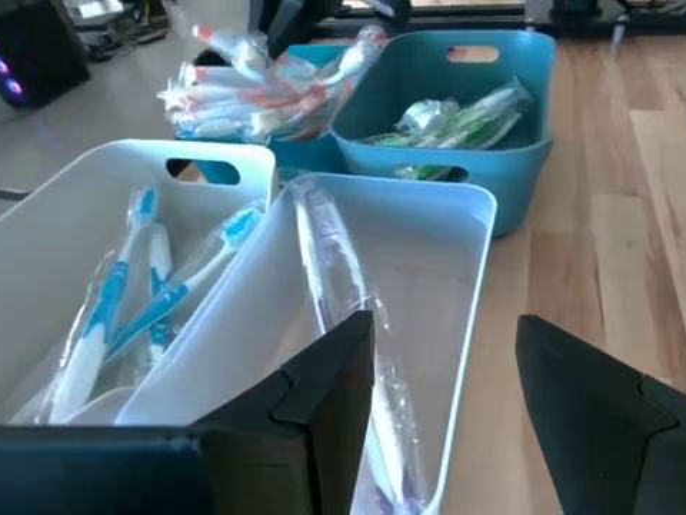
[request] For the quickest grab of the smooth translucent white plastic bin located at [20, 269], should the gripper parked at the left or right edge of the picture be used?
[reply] left
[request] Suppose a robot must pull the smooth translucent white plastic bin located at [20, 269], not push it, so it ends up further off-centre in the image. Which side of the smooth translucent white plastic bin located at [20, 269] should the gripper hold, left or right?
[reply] left
